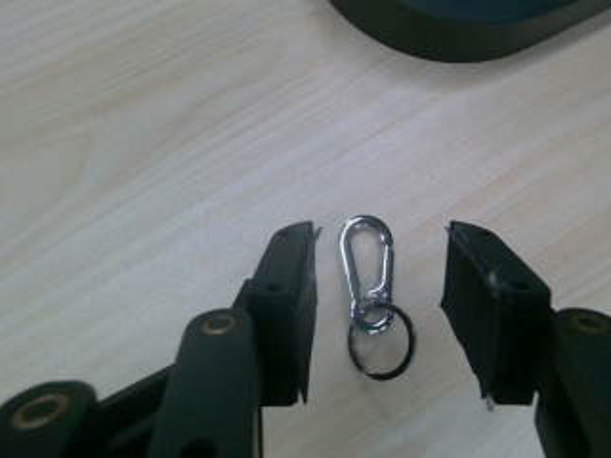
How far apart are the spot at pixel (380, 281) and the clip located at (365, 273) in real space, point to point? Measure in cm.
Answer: 0.7 centimetres
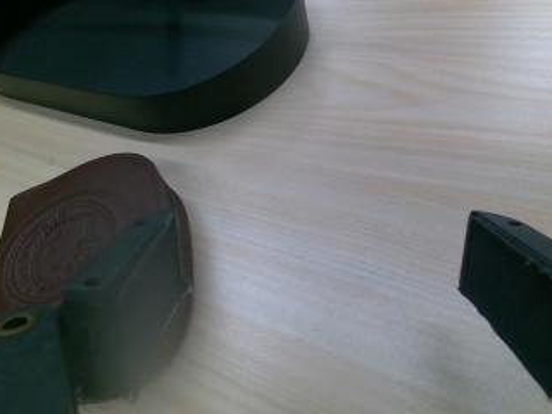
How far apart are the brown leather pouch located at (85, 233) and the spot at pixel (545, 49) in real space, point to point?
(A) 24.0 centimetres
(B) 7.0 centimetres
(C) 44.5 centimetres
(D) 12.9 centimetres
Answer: (A) 24.0 centimetres
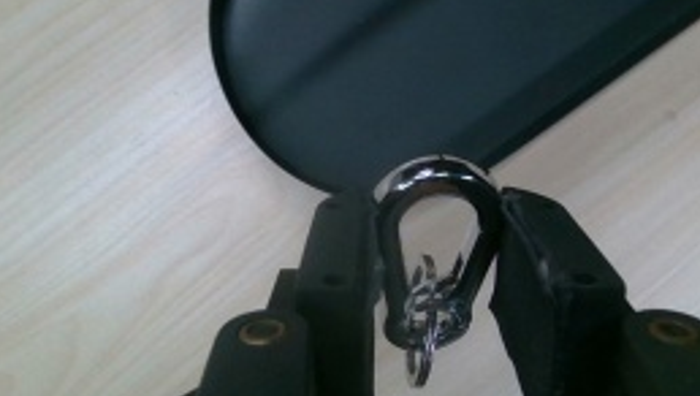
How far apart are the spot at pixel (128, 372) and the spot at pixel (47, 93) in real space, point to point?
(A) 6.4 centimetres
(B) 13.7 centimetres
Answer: (B) 13.7 centimetres
